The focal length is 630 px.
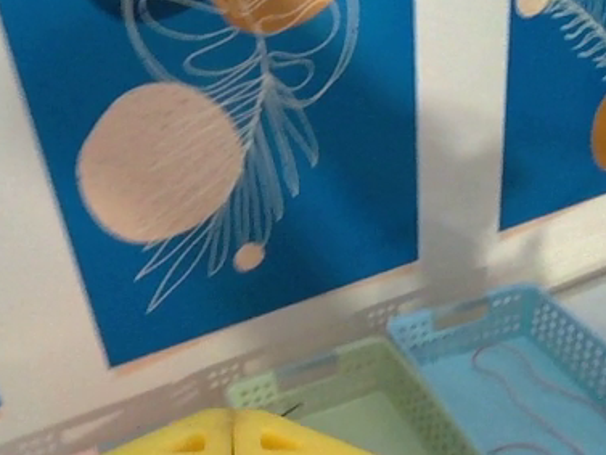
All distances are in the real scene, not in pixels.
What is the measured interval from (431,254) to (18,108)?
0.545m

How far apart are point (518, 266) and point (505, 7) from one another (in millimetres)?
373

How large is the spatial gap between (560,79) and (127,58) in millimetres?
542

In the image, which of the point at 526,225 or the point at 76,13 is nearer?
the point at 76,13

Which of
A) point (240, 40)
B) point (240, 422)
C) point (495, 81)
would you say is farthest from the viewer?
point (495, 81)

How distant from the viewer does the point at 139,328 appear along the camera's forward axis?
70.9cm

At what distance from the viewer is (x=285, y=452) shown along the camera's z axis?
0.079m

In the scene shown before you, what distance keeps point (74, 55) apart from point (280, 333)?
1.391ft

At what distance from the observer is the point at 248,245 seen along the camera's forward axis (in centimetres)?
72.4

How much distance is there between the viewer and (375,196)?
2.539ft

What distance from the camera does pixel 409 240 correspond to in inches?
32.63

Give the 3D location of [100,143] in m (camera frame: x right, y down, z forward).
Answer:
(-0.198, -0.082, 0.598)

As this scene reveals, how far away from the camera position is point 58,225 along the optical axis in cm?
61.4

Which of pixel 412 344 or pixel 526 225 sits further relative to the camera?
pixel 526 225

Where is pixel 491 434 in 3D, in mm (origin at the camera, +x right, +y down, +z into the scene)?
(211, 235, 754)

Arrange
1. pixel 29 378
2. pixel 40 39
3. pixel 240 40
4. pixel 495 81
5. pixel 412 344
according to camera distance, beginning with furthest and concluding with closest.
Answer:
1. pixel 412 344
2. pixel 495 81
3. pixel 29 378
4. pixel 240 40
5. pixel 40 39

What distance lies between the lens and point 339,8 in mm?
649

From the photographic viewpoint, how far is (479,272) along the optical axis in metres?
0.911

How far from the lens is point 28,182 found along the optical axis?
583 mm

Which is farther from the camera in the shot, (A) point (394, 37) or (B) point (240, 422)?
(A) point (394, 37)

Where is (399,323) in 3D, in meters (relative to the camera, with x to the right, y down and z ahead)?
(0.118, 0.120, 0.812)

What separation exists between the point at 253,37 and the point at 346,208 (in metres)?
0.239

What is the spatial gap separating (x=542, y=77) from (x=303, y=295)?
396 mm
